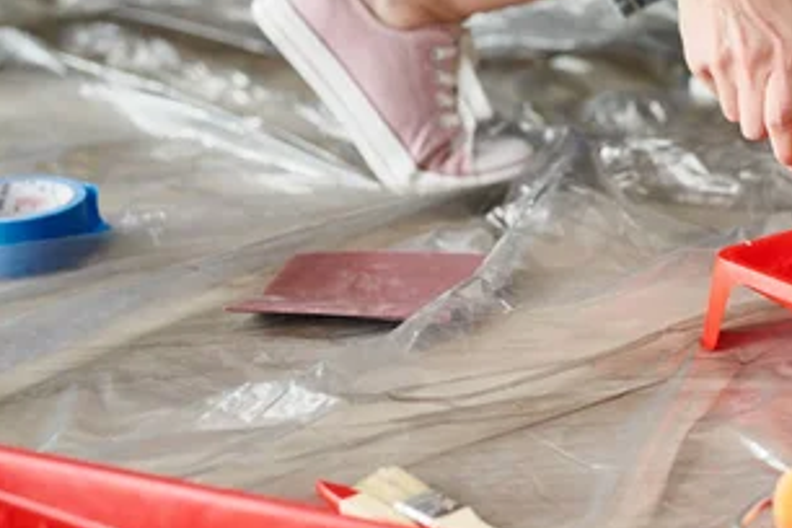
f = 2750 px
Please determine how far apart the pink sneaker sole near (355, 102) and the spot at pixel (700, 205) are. 0.27 m
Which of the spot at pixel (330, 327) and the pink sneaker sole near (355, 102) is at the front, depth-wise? The spot at pixel (330, 327)
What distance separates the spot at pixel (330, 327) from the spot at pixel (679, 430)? 0.29 m
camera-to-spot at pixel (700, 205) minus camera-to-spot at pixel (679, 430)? 0.39 m
